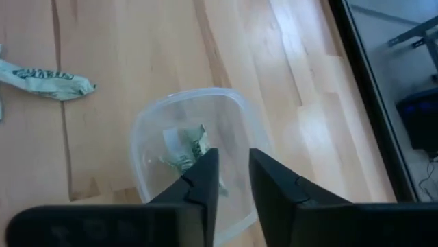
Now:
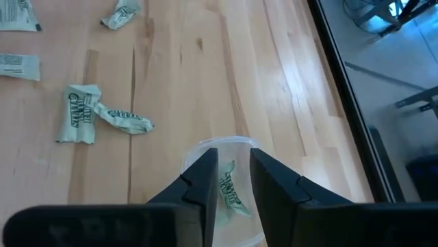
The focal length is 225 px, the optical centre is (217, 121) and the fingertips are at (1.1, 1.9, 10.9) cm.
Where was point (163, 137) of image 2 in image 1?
[112, 99]
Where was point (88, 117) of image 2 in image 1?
out of view
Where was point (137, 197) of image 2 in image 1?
[82, 183]
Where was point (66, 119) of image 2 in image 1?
out of view
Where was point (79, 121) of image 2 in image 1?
out of view
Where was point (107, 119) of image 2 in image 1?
[13, 82]
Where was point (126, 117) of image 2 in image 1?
[46, 78]
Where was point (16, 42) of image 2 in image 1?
out of view
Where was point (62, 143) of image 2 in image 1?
out of view
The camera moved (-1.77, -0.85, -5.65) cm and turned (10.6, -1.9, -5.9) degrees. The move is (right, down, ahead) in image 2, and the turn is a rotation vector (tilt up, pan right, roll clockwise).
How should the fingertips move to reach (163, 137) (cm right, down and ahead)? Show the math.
In image 1: (112, 99)
Lens distortion: small
Corrected for the turn = (112, 99) rotated by (-10.6, 1.9, 5.9) degrees = (122, 131)
Shift in x = 122 - 163 = -41 px
Pixels from centre = 122 - 217 = -95 px
Depth = (focal length * move right - pixels from centre * move ahead) / shift = (225 * (-1.77) - (-95) * (-5.65)) / (-41) = (-398.25 - 536.75) / (-41) = -935 / (-41) = 22.8 cm
Right of the camera = (x - centre x) * depth / focal length = (163 - 217) * 22.8 / 225 = -5.5 cm
Down from the camera = (y - centre y) * depth / focal length = (137 - 121) * 22.8 / 225 = 1.6 cm
From the fingertips = (right, down, depth) - fingertips = (-5.5, 1.6, 22.8) - (1.1, 1.9, 10.9) = (-6.6, -0.3, 11.9) cm
Is that point where the fingertips would close? no
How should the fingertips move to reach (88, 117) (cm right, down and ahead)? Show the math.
In image 1: out of view, so can't triangulate
Estimated depth ≈ 19.3 cm
Right of the camera = (x - centre x) * depth / focal length = (88 - 217) * 19.3 / 225 = -11.1 cm
Down from the camera = (y - centre y) * depth / focal length = (117 - 121) * 19.3 / 225 = -0.3 cm
From the fingertips = (right, down, depth) - fingertips = (-11.1, -0.3, 19.3) - (1.1, 1.9, 10.9) = (-12.2, -2.2, 8.4) cm
Is that point where the fingertips would close? no
